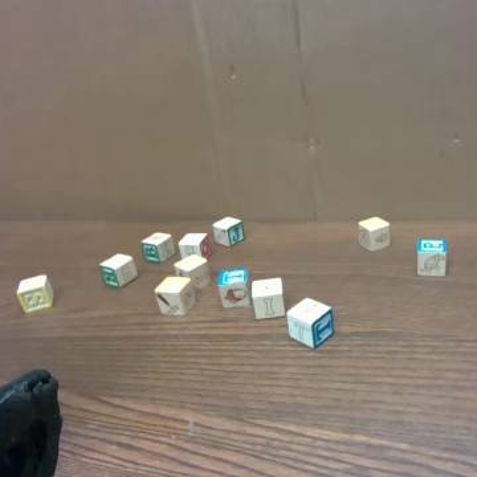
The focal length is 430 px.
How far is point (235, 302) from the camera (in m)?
0.464
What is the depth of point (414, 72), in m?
0.529
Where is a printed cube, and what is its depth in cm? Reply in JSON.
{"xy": [310, 313], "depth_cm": 39.0}
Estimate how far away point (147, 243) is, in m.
0.580
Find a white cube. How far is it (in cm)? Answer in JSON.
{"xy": [266, 289], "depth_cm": 43.7}
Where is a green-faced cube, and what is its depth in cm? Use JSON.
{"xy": [119, 272], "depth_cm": 53.6}
